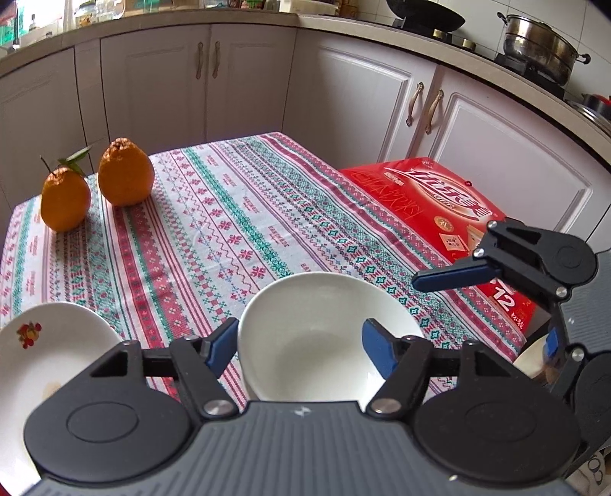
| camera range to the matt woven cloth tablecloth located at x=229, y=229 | 13 in |
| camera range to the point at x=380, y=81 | 30 in |
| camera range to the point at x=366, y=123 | 35 in |
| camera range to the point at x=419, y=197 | 20 in |
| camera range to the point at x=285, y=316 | 7 in |
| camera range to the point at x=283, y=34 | 35 in |
